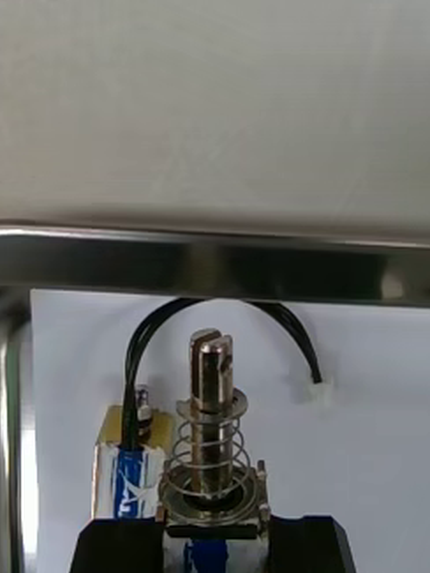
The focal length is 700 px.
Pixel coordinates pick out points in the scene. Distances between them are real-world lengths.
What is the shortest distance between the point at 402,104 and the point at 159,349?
0.074 metres

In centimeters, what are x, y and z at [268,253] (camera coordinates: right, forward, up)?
(0.9, 11.6, 0.6)

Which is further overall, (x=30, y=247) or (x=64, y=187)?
(x=64, y=187)

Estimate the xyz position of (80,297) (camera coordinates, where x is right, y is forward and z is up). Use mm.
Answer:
(-29, 150, -2)

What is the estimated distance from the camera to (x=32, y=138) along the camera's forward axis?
13.8 centimetres

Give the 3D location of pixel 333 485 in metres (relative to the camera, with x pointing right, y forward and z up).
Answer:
(0.028, 0.170, -0.047)

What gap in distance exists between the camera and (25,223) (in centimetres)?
11.4

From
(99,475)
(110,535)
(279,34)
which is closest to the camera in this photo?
(110,535)

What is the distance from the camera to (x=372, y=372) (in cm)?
16.0

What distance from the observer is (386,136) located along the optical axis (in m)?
0.141

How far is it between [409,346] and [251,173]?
0.054m

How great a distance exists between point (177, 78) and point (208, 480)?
0.252 ft

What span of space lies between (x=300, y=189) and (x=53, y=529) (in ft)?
0.329

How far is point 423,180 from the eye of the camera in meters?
0.145

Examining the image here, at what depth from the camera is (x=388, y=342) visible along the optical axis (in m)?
0.157

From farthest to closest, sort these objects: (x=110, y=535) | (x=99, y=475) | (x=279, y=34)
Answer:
(x=99, y=475) > (x=279, y=34) > (x=110, y=535)

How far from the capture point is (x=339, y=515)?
0.174m

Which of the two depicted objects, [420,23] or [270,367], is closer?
[420,23]

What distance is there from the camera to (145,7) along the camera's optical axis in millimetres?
129

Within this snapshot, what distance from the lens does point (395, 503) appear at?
0.173 metres

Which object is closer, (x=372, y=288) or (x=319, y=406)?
(x=372, y=288)

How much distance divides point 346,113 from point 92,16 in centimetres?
5.4
